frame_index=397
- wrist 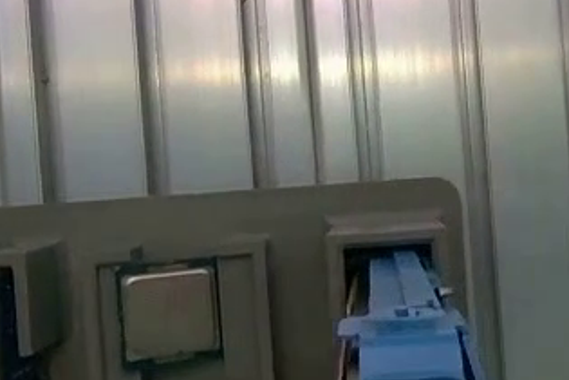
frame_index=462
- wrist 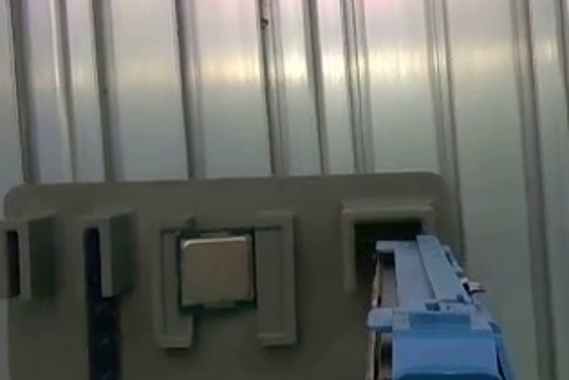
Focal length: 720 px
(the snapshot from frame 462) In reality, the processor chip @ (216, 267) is 1.3 inches wide.
